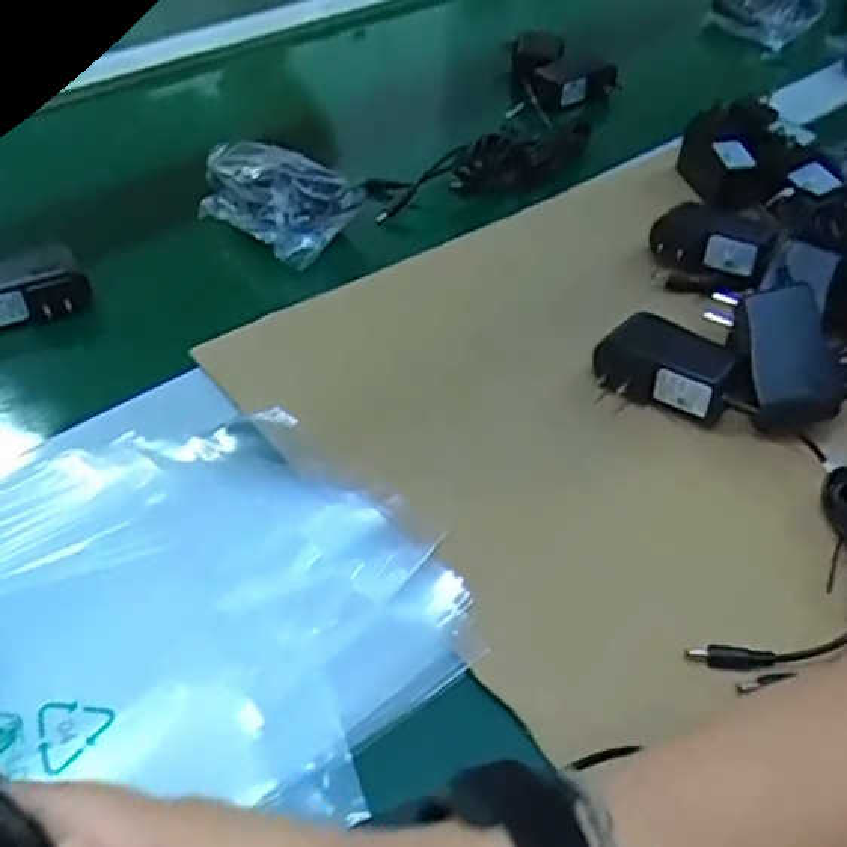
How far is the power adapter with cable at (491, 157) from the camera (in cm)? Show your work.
Edges: (525, 30), (378, 224)
Physical span ≈ 20.5 cm
Apparent span = √((525 − 378)² + (224 − 30)²) = 243 px
Focal length ≈ 870 px
Distance from the camera = focal length × physical span ÷ apparent span = 870 × 20.5 ÷ 243 = 73.4 cm
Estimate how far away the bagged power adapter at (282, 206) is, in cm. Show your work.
Edges: (207, 157), (341, 230)
Physical span ≈ 10.9 cm
Apparent span = √((341 − 207)² + (230 − 157)²) = 153 px
Distance from the camera = focal length × physical span ÷ apparent span = 870 × 10.9 ÷ 153 = 62.0 cm
